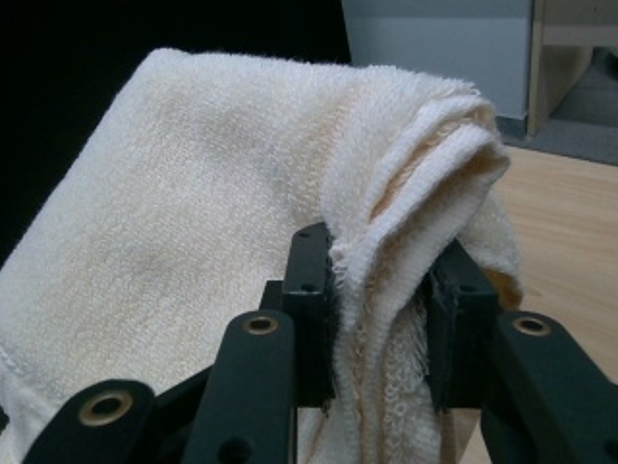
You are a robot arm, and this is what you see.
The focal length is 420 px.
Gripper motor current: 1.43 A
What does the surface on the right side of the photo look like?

It is a smooth, light brown surface that looks like wood.

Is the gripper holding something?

Yes, it is.

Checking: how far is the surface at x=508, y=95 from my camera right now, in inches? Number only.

54

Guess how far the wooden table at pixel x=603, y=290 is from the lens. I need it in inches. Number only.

12

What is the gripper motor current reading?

1.43 A

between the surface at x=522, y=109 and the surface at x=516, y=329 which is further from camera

surface at x=522, y=109

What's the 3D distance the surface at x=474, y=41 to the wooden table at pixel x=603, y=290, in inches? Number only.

49

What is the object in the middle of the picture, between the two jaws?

It is a cream-coloured towel, folded and bunched up.

